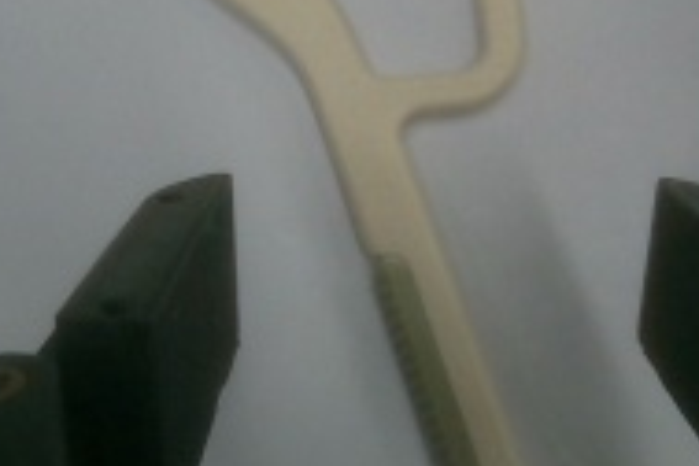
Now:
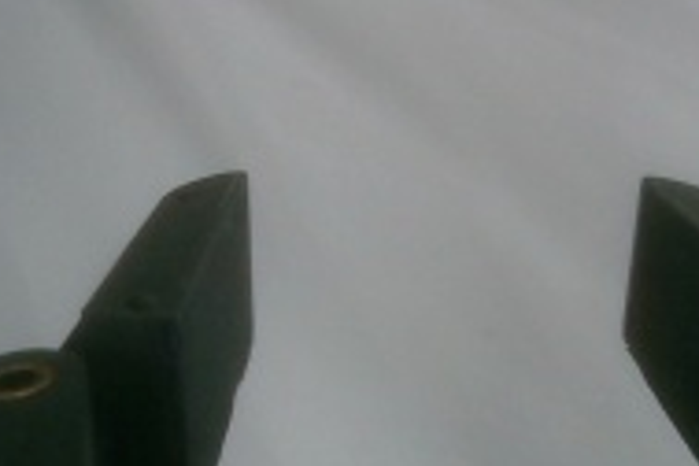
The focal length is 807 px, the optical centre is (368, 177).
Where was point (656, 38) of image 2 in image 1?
out of view
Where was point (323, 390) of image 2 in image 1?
[538, 59]
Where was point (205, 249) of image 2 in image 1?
on the gripper
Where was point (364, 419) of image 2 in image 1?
[608, 111]
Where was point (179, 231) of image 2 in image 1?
on the gripper
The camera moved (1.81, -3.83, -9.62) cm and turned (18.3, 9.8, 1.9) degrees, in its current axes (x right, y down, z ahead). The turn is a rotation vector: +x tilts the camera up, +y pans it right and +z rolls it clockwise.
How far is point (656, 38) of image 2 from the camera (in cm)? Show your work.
In image 1: out of view, so can't triangulate
Depth by eye ≈ 30.6 cm
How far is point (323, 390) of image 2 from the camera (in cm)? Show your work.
In image 1: (538, 59)
Lens distortion: small
Without the rotation = (538, 59) rotated by (-18.3, -9.8, -1.9) degrees = (397, 316)
Parallax in x = 397 - 323 = 74 px
Pixels from centre = 397 - 368 = 29 px
Depth = (focal length × move right - pixels from centre × move ahead) / parallax = (807 × 1.81 - 29 × (-9.62)) / 74 = (1460.67 - (-278.98)) / 74 = 1739.65 / 74 = 23.5 cm
